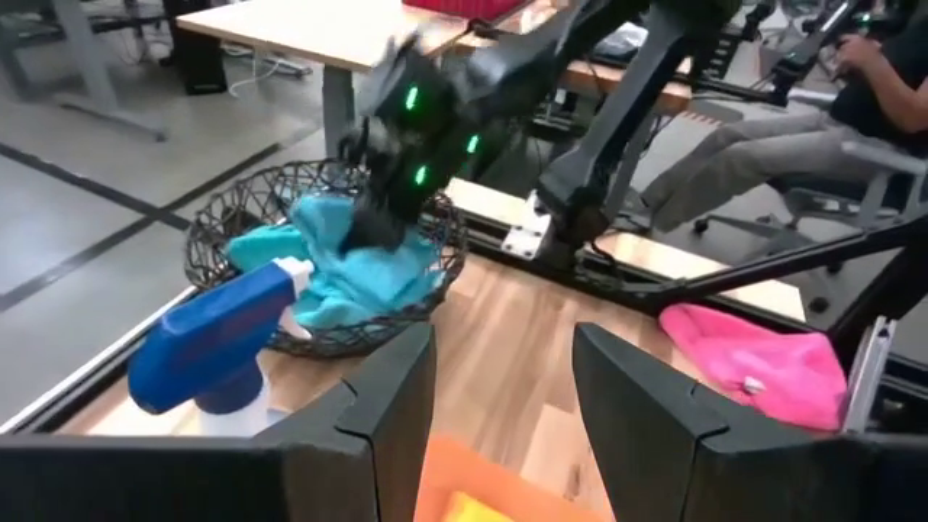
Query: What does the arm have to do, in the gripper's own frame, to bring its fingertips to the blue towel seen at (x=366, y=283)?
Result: left: 11.7 cm, down: 13.0 cm and forward: 35.8 cm
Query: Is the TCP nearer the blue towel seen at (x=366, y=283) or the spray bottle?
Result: the spray bottle
